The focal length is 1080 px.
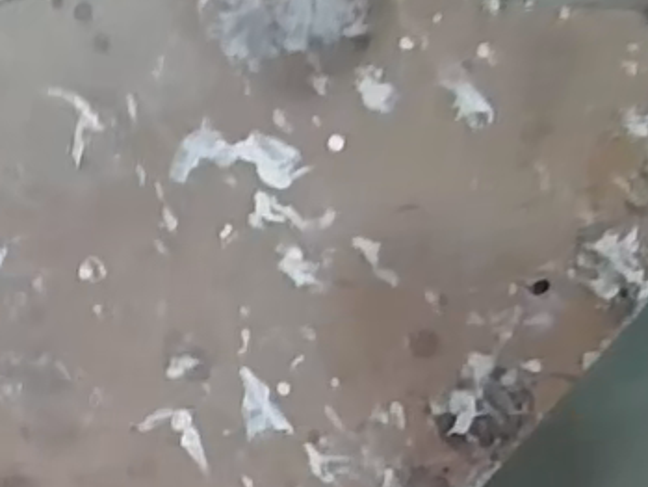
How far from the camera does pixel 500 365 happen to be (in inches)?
16.00

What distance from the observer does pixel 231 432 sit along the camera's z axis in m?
0.368

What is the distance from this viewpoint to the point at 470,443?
39.6 centimetres

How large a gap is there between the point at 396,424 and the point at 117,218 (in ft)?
0.402

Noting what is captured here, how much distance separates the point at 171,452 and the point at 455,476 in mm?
103

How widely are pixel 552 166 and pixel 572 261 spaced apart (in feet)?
0.119

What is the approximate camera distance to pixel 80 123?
37.4 cm

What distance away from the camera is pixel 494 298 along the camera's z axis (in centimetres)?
41.1

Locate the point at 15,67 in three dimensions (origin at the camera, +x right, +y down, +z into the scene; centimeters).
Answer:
(-10.7, -6.1, 37.0)

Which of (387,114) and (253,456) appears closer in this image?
(253,456)

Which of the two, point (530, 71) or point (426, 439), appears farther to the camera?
point (530, 71)

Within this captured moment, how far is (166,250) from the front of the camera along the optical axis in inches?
14.73

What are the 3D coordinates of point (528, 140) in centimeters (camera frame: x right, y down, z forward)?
(7.4, -3.7, 43.0)

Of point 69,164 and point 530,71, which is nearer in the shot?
point 69,164

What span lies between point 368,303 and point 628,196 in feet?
0.362

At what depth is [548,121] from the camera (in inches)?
17.04

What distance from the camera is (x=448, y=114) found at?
422mm

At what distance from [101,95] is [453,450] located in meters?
0.177

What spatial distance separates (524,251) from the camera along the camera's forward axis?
42.2 cm

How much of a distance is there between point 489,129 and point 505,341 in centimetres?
7.9

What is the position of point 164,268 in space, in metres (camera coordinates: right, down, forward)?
(-0.055, 0.009, 0.373)
